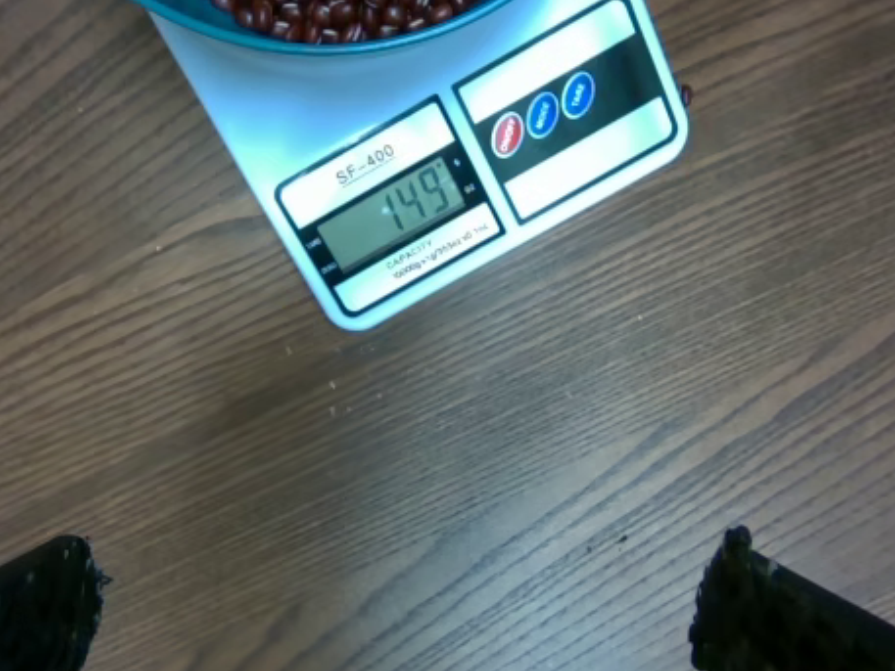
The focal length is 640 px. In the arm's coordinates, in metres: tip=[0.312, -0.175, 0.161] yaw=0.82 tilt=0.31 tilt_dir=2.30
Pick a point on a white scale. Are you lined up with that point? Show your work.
White scale: pixel (565, 153)
Spot straight below the gripper: (397, 372)
Error right in the image: about 0.061 m
Error up in the image: about 0.086 m
Image right, in the arm's axes = (cos(yaw), sin(yaw)) = (cos(0.82), sin(0.82)) = (0.682, 0.731)
Image up, in the arm's axes = (-sin(yaw), cos(yaw)) = (-0.731, 0.682)
Move = error right * image right + error up * image up = 0.061 * (0.682, 0.731) + 0.086 * (-0.731, 0.682) = (-0.021, 0.103) m
New position = tip + move = (0.312, -0.175) + (-0.021, 0.103) = (0.291, -0.072) m
Distance to move = sqrt((-0.021)^2 + 0.103^2) = 0.105 m
Lined up (within 0.02 m)? 0.105 >= 0.02, so no
